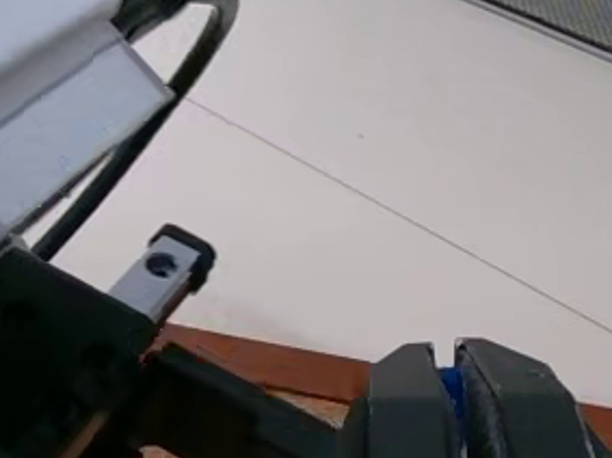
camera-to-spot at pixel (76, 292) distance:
5.9 in
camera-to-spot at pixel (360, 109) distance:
16.7 in
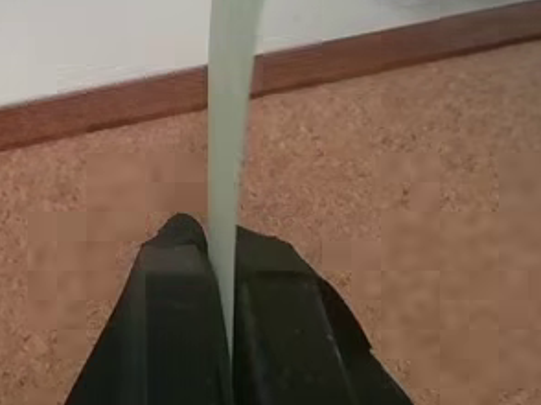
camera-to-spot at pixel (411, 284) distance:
6.3 in
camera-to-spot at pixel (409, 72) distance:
8.7 in
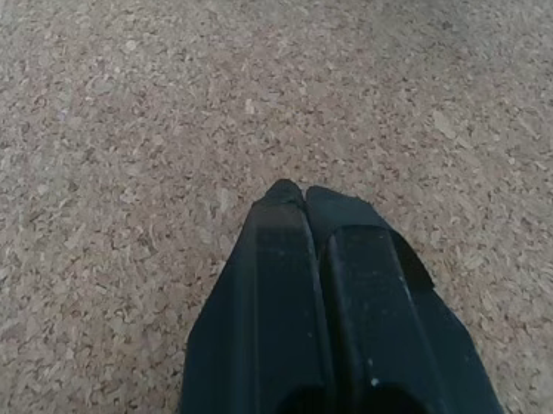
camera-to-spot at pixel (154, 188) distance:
4.4 in
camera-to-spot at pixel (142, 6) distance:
5.8 in
